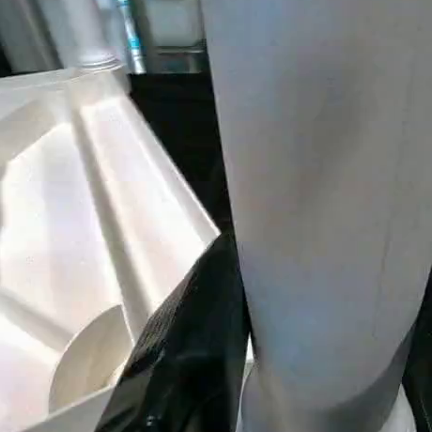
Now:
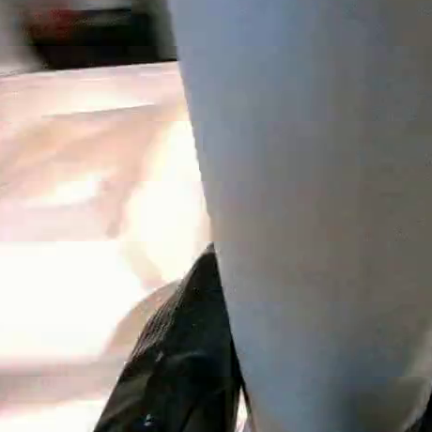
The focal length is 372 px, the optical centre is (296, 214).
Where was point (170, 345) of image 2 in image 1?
on the gripper
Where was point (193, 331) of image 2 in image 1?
on the gripper
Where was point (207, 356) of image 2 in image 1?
on the gripper
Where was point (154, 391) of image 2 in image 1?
on the gripper
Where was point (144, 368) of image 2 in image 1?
on the gripper
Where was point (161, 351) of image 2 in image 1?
on the gripper
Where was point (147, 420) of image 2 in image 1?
on the gripper
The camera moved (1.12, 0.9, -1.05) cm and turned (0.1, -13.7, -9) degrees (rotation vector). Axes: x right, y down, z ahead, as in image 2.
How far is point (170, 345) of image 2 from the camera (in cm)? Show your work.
In image 1: it moves with the camera, so can't triangulate
Depth: about 6.0 cm
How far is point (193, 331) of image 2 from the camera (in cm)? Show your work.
In image 1: it moves with the camera, so can't triangulate
Depth: about 6.3 cm
